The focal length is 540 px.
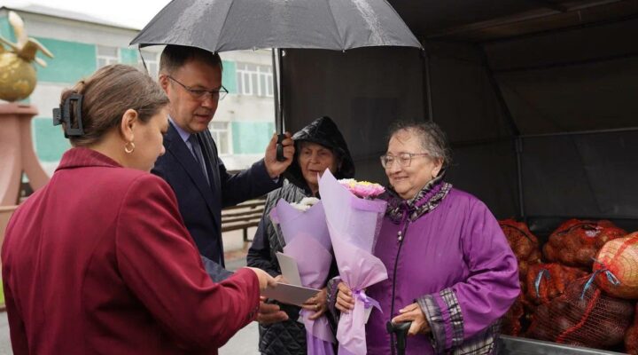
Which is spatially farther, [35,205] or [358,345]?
[358,345]

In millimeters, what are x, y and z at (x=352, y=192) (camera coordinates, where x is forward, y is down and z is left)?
(2279, 61, -140)

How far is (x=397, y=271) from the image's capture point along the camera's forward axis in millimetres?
2303

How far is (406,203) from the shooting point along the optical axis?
93.4 inches

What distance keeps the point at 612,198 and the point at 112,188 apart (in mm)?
4773

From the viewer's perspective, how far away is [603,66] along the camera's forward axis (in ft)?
15.1

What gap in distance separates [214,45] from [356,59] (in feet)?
7.33

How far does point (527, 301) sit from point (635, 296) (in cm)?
61

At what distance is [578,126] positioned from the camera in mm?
5055

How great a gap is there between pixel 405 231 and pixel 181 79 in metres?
1.15

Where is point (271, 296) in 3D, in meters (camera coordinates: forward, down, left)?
(2.19, 0.48, 0.19)

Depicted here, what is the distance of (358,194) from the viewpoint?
228 centimetres

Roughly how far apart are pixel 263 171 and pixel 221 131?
2053 centimetres

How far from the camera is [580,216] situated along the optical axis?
5.11 meters

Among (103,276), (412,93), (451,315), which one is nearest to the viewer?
(103,276)

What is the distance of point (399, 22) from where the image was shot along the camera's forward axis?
2.52 m

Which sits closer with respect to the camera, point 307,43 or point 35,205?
point 35,205

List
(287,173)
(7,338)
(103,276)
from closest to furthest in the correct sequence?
(103,276)
(287,173)
(7,338)

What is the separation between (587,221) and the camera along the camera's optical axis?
4.03 m

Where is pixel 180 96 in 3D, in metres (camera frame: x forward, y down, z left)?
(2.30, -0.34, 0.59)

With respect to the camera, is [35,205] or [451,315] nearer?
[35,205]

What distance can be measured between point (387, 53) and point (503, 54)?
142 cm

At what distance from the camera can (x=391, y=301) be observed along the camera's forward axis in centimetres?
230
